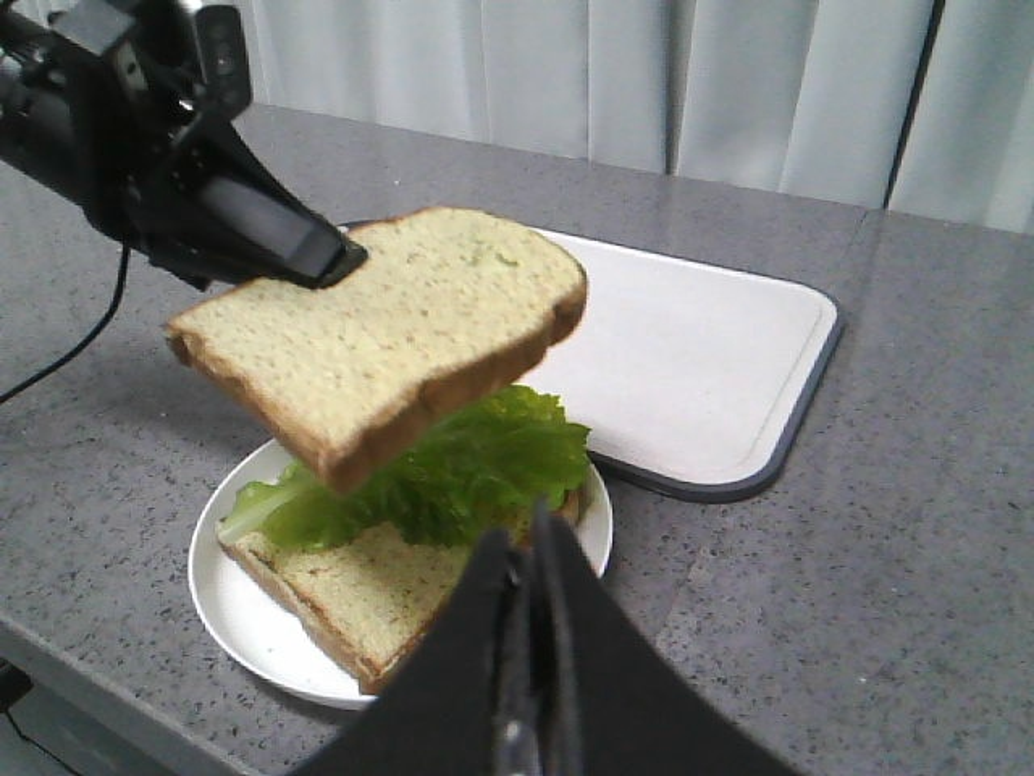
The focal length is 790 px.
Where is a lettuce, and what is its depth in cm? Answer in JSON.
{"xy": [508, 451], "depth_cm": 35.9}
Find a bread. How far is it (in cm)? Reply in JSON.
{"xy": [458, 303], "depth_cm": 29.2}
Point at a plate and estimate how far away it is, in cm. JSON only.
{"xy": [260, 634], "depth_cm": 32.6}
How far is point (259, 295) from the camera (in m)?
0.298
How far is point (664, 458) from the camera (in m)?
0.408
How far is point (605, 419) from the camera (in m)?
0.436
